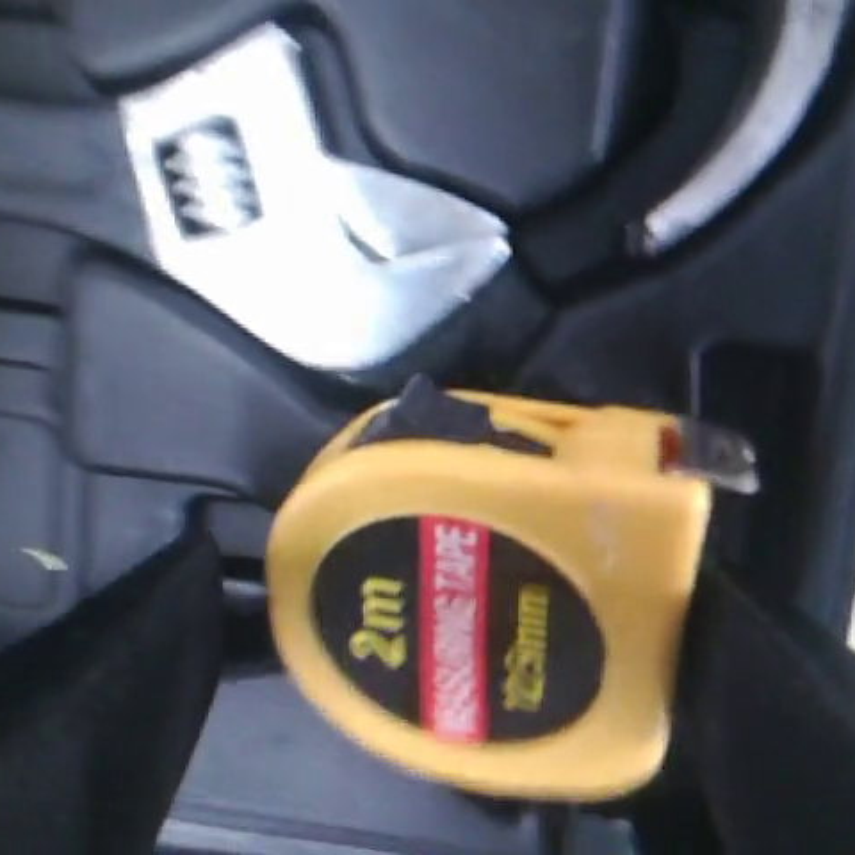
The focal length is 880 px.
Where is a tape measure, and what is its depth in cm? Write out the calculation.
Pixel: (481, 556)
Opposite edges: (285, 505), (680, 639)
Apparent size = √((680 - 285)² + (639 - 505)²) = 417 px
Real size ≈ 5.3 cm
Depth = focal length × real size / apparent size = 880 × 5.3 / 417 = 11.2 cm
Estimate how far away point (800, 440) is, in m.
0.134
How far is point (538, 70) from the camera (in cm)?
12.9
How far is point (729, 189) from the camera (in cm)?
12.6
